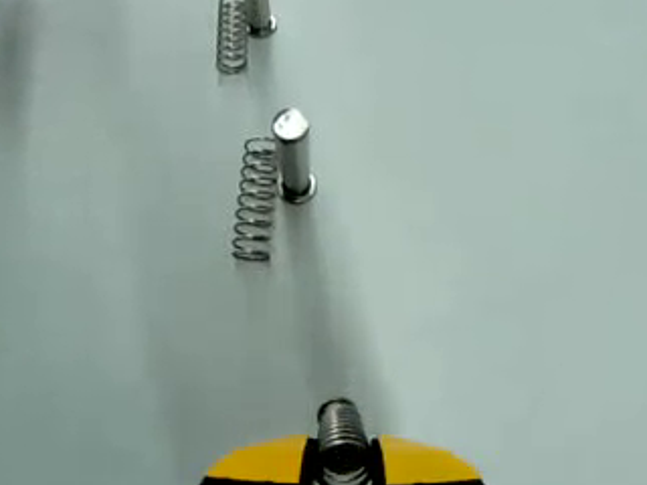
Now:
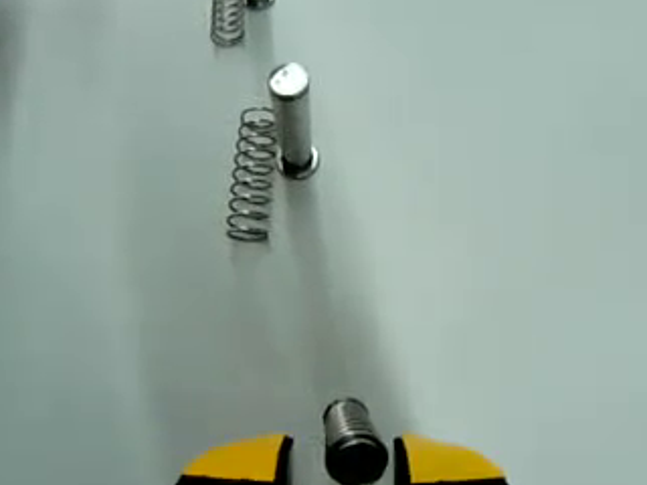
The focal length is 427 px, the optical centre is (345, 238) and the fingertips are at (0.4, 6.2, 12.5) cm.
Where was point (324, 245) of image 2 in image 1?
[321, 263]
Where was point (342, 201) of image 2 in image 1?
[337, 220]
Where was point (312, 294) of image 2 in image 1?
[310, 308]
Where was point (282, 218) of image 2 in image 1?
[283, 240]
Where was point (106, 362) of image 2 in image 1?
[119, 370]
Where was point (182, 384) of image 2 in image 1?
[192, 392]
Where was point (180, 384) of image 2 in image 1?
[190, 392]
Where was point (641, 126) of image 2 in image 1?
[624, 150]
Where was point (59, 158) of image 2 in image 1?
[72, 177]
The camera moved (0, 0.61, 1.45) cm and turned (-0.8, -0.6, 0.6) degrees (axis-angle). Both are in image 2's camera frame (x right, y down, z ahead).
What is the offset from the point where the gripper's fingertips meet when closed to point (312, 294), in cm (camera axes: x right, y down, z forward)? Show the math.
Same point in image 1: (310, 308)
Lens distortion: small
Corrected for the turn = (310, 308) rotated by (0.8, 0.6, -0.6) degrees = (315, 302)
Parallax in y = 302 − 294 = 8 px, too small to triangulate
Estimated depth ≈ 15.6 cm
Right of the camera = (x − centre x) × depth / focal length = (312 − 345) × 15.6 / 427 = -1.2 cm
Down from the camera = (y − centre y) × depth / focal length = (294 − 238) × 15.6 / 427 = 2.0 cm
Offset = (right, down, depth) − fingertips = (-1.2, 2.0, 15.6) − (0.4, 6.2, 12.5) = (-1.6, -4.2, 3.1) cm
Between the fingers? no
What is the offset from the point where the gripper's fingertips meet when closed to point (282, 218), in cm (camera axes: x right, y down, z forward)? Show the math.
Same point in image 1: (283, 240)
Lens distortion: small
Corrected for the turn = (283, 240) rotated by (0.8, 0.6, -0.6) degrees = (288, 235)
Parallax in y = 235 − 218 = 17 px
Pixels from centre = 235 − 238 = -3 px
Depth = (focal length × move down − pixels from centre × move ahead) / parallax = (427 × 0.61 − (-3) × 1.45) / 17 = (260.47 − (-4.35)) / 17 = 264.82 / 17 = 15.6 cm
Right of the camera = (x − centre x) × depth / focal length = (282 − 345) × 15.6 / 427 = -2.3 cm
Down from the camera = (y − centre y) × depth / focal length = (218 − 238) × 15.6 / 427 = -0.7 cm
Offset = (right, down, depth) − fingertips = (-2.3, -0.7, 15.6) − (0.4, 6.2, 12.5) = (-2.7, -6.9, 3.1) cm
Between the fingers? no
